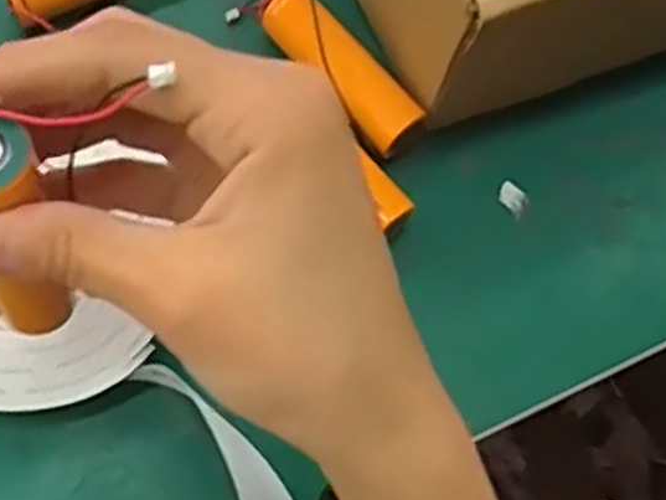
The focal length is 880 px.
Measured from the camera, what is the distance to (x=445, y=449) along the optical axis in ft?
0.641

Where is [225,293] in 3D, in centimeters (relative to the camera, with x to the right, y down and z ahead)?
(-2.2, 0.9, 17.6)

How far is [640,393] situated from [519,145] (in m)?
0.504

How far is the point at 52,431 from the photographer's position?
0.952ft

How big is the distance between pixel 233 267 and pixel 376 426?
46mm

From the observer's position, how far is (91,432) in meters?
0.291

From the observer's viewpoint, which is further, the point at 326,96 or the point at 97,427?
the point at 97,427

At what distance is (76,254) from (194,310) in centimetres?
2.7

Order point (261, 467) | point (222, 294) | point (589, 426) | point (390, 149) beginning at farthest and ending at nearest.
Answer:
point (589, 426) > point (390, 149) > point (261, 467) > point (222, 294)

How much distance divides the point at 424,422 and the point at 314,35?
0.184 meters

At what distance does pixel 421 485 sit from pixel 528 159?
0.604 feet

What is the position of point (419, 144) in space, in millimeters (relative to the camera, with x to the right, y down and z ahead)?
(32, -39, 344)

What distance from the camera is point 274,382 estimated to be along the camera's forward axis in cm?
18.0

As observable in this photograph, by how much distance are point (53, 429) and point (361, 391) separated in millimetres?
151

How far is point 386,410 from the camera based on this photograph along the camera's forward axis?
18.5 cm

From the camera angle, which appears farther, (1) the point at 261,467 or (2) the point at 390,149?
(2) the point at 390,149

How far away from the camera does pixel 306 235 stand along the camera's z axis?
17.8 centimetres

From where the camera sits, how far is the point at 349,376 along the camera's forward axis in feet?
0.594

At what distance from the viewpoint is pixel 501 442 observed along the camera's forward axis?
80.7 centimetres

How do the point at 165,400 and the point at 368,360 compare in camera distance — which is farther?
the point at 165,400

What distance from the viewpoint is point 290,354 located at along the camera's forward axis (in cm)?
17.8

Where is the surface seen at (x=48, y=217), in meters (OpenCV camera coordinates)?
(-0.059, -0.007, 0.181)

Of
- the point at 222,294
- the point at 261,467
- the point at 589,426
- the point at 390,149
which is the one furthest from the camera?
the point at 589,426
